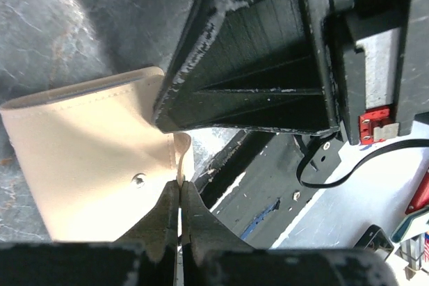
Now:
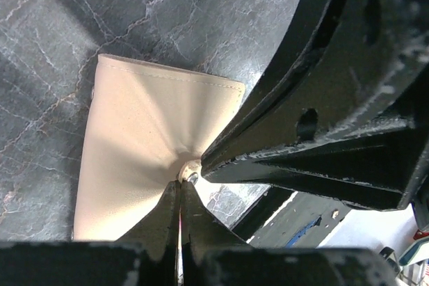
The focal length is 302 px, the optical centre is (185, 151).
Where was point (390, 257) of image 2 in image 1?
[378, 234]
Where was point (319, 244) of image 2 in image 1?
[286, 228]
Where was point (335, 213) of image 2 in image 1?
[296, 194]
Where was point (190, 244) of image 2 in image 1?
on the gripper
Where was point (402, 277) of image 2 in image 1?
[401, 253]
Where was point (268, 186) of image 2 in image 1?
[201, 172]
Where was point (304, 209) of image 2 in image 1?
[258, 193]
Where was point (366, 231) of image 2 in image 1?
[345, 210]
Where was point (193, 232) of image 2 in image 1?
on the gripper
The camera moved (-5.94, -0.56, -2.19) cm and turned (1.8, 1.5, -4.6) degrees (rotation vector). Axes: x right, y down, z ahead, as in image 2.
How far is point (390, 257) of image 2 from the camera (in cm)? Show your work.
Match in image 1: (378, 234)
Lens distortion: small
With the camera's turn undone = (378, 234) rotated by (-1.8, -1.5, 4.6) degrees = (361, 258)
Disparity in x = 361 - 390 = -29 px
Pixels from centre = 361 - 185 = 176 px
Depth = (focal length * move right - pixels from centre * move ahead) / disparity = (302 * (-5.94) - 176 * (-2.19)) / (-29) = (-1793.88 - (-385.44)) / (-29) = -1408.44 / (-29) = 48.6 cm
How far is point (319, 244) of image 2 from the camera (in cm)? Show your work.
Match in image 1: (286, 228)
Lens distortion: small
With the camera's turn undone = (286, 228) rotated by (-1.8, -1.5, 4.6) degrees = (271, 245)
Disparity in x = 271 - 319 = -48 px
Pixels from centre = 271 - 185 = 86 px
Depth = (focal length * move right - pixels from centre * move ahead) / disparity = (302 * (-5.94) - 86 * (-2.19)) / (-48) = (-1793.88 - (-188.34)) / (-48) = -1605.54 / (-48) = 33.4 cm
